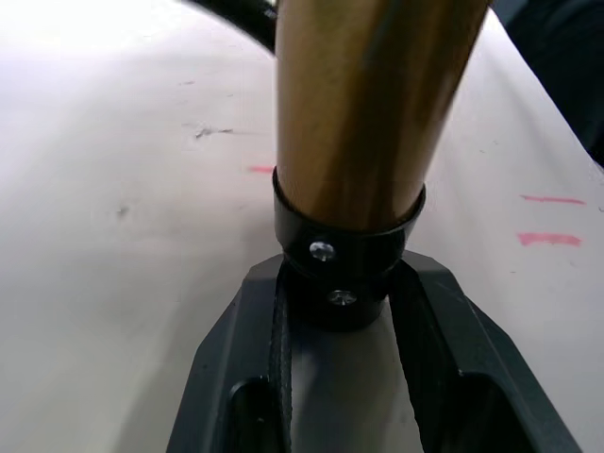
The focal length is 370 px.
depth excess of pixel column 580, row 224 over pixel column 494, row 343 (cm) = 6.4
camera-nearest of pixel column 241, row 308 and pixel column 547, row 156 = pixel column 241, row 308
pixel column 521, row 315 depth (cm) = 10.0
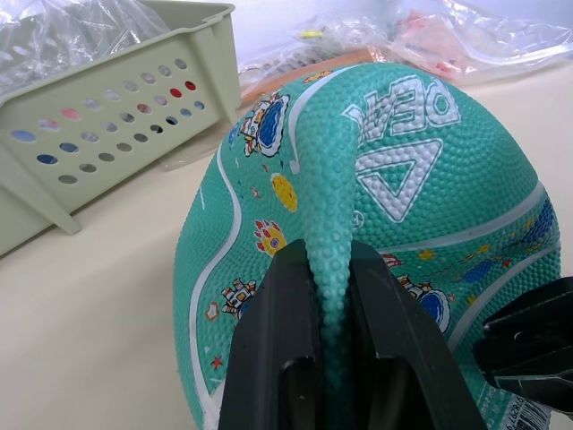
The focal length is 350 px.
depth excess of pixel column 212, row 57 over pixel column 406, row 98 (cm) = 25.1
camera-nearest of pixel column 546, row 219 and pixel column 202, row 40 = pixel column 546, row 219
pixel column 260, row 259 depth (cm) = 11.9
